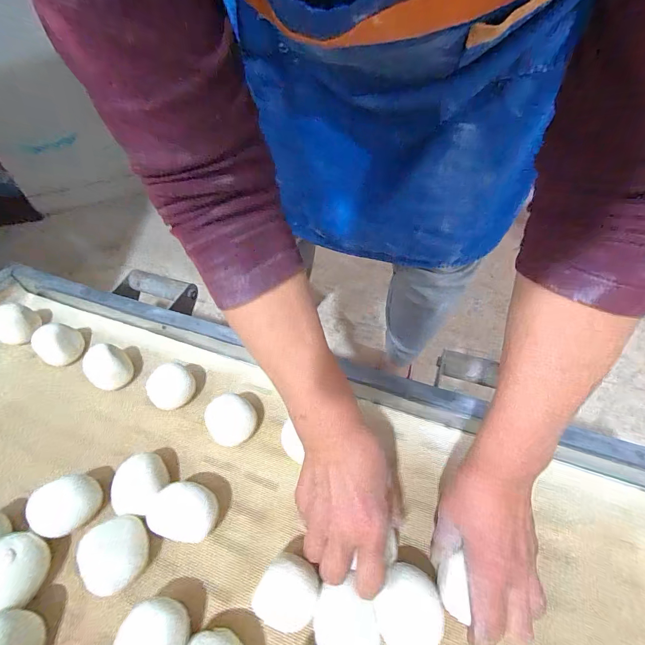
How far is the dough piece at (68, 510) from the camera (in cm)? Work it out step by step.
Edges: (29, 528), (97, 482)
Real size ~ 7.9 cm
Apparent size = sqrt((97 - 29)**2 + (528 - 482)**2) = 82 px
Focal length ~ 340 px
Distance = focal length * real size / apparent size = 340 * 7.9 / 82 = 32.8 cm
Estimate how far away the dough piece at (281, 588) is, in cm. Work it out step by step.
Edges: (305, 560), (271, 628)
Real size ~ 6.4 cm
Apparent size = sqrt((305 - 271)**2 + (628 - 560)**2) = 76 px
Distance = focal length * real size / apparent size = 340 * 6.4 / 76 = 28.6 cm
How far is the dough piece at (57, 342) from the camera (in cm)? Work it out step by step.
Edges: (30, 344), (85, 344)
Real size ~ 7.3 cm
Apparent size = 85 - 30 = 55 px
Distance = focal length * real size / apparent size = 340 * 7.3 / 55 = 45.1 cm
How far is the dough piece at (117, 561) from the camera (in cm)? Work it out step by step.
Edges: (111, 517), (111, 596)
Real size ~ 7.0 cm
Apparent size = 596 - 517 = 79 px
Distance = focal length * real size / apparent size = 340 * 7.0 / 79 = 30.1 cm
